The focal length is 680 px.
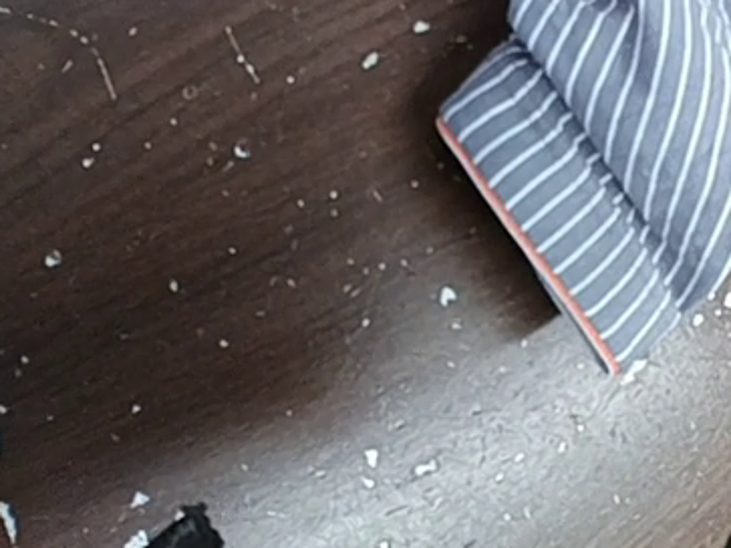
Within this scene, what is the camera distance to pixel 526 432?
0.194 m

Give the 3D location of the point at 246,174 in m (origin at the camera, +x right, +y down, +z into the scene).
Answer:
(-0.032, -0.026, 0.180)

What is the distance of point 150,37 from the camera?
175 mm

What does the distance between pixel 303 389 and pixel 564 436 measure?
8.0 centimetres

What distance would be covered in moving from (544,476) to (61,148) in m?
0.168

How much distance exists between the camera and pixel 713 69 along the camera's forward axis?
14.3 centimetres

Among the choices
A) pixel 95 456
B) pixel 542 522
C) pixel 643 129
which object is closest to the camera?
pixel 643 129

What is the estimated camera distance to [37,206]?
170 mm

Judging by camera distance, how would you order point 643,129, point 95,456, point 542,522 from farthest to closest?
point 542,522 > point 95,456 > point 643,129

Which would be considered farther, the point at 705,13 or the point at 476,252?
the point at 476,252

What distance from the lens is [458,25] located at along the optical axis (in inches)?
7.52

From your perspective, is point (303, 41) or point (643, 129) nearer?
point (643, 129)

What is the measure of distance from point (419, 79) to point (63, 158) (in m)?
0.103

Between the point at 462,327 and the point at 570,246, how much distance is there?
4.1 cm

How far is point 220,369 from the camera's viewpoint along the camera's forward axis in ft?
0.586

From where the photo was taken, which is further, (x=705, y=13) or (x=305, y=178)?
(x=305, y=178)

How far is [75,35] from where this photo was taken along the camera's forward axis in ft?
0.562

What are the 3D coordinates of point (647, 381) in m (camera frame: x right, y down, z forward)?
(0.089, 0.036, 0.202)

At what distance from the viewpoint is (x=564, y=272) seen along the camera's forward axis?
0.542ft

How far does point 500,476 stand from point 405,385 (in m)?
0.041

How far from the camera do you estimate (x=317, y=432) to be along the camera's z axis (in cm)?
18.3

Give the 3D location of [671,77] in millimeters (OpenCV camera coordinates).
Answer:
(72, -46, 143)

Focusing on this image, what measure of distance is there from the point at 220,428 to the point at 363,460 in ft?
0.132
